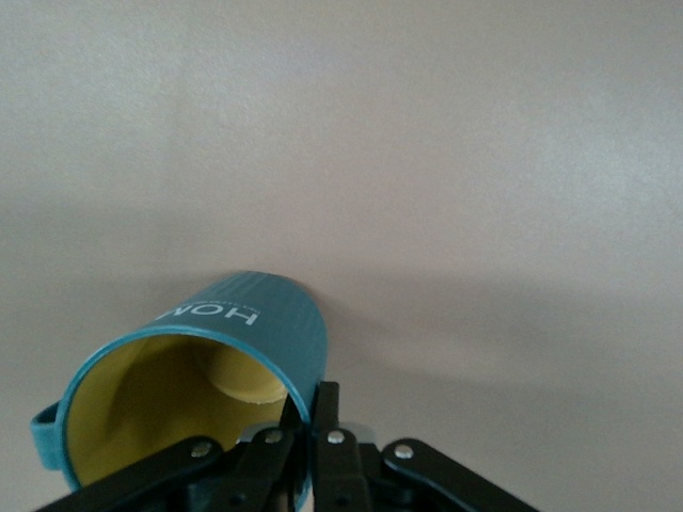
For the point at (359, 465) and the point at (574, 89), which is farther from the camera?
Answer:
The point at (574, 89).
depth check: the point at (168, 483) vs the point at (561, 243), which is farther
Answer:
The point at (561, 243).
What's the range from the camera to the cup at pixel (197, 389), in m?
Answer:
0.204 metres.
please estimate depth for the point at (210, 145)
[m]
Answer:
0.211 metres.
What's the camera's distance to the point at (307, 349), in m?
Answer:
0.164 metres.
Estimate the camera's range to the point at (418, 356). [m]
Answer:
0.230 metres.
